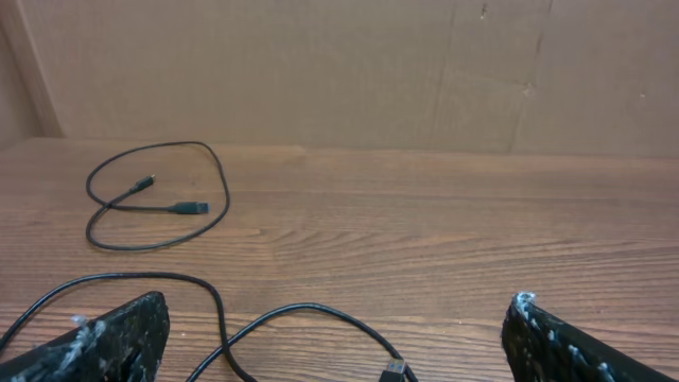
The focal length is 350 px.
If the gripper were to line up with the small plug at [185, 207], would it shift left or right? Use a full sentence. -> Horizontally, the small plug at [185, 207] is offset from the gripper to the left.
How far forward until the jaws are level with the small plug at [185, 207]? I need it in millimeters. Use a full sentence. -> Depth-wise, along the approach, the small plug at [185, 207] lies in front of the fingers by 304 millimeters.
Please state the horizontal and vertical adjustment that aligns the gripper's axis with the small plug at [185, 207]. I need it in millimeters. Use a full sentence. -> The sideways and vertical offset from the gripper's axis to the small plug at [185, 207] is 193 millimeters left and 134 millimeters down.
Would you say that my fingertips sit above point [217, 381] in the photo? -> Yes.
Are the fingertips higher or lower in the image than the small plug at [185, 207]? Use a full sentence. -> The fingertips are lower in the image.
